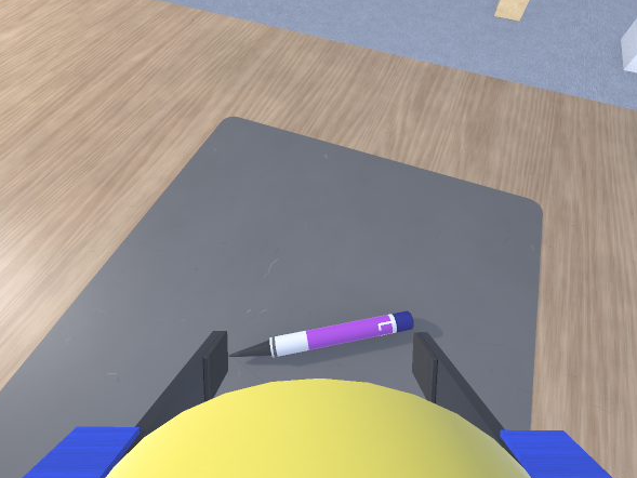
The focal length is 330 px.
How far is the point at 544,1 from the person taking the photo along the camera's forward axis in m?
1.987

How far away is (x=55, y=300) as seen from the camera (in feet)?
0.870

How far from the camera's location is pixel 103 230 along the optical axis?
0.299 m

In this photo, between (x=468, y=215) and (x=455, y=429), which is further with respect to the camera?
(x=468, y=215)

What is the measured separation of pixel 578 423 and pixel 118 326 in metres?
0.333

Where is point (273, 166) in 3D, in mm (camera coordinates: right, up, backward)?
(-47, 75, -339)

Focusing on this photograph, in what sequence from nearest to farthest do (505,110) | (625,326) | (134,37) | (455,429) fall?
1. (455,429)
2. (625,326)
3. (505,110)
4. (134,37)

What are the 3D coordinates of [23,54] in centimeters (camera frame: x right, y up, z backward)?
(-39.5, 24.7, -44.4)

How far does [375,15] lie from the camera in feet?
6.234

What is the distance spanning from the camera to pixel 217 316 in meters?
0.258

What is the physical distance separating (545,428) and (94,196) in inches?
16.34

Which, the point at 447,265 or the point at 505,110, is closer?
the point at 447,265

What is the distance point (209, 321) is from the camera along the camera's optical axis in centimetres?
25.5

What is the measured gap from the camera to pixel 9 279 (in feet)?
0.901

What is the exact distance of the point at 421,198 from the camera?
1.041 ft

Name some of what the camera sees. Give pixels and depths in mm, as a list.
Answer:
- marker [330,335]: 236 mm

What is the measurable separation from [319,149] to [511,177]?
0.644 ft

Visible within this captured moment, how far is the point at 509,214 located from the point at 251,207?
242 millimetres
